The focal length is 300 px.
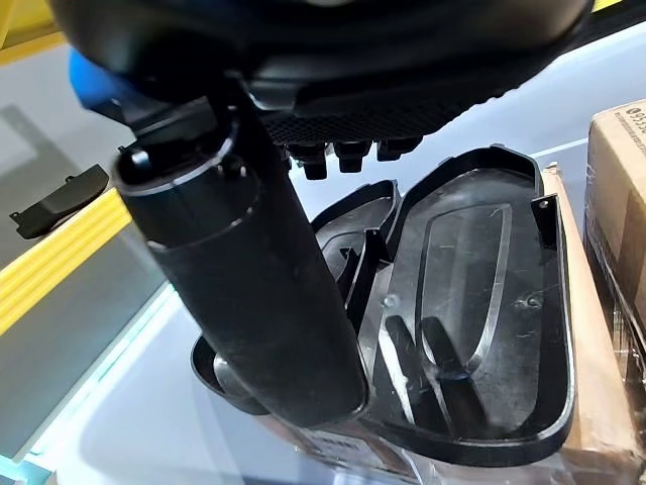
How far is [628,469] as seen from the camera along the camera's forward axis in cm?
11.5

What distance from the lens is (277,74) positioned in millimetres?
50

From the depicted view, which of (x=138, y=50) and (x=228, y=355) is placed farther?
(x=228, y=355)

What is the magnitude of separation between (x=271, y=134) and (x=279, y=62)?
0.069 feet

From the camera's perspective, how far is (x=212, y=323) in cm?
6.6

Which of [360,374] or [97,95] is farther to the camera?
[360,374]

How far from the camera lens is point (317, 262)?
7.8 cm

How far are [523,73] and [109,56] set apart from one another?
61 millimetres

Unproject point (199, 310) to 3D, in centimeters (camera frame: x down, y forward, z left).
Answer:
(1.2, 6.4, 2.6)

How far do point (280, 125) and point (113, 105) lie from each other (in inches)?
1.15

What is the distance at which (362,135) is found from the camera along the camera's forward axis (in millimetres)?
68

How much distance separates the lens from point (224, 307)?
0.063 m

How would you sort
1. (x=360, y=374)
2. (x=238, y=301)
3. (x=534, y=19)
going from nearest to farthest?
1. (x=534, y=19)
2. (x=238, y=301)
3. (x=360, y=374)

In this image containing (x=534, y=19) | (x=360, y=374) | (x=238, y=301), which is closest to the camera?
(x=534, y=19)

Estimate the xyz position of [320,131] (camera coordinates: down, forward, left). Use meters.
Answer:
(-0.026, 0.067, 0.000)

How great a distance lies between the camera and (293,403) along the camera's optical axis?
8.3 centimetres

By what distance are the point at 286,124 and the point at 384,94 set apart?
0.84 inches

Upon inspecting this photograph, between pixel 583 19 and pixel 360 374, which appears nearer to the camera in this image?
pixel 583 19

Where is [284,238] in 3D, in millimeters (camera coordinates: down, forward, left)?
(-3, 64, 8)

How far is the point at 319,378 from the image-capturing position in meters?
0.081

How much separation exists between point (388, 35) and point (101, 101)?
0.047m

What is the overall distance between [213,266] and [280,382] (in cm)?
3.7

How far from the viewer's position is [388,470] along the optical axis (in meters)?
0.179
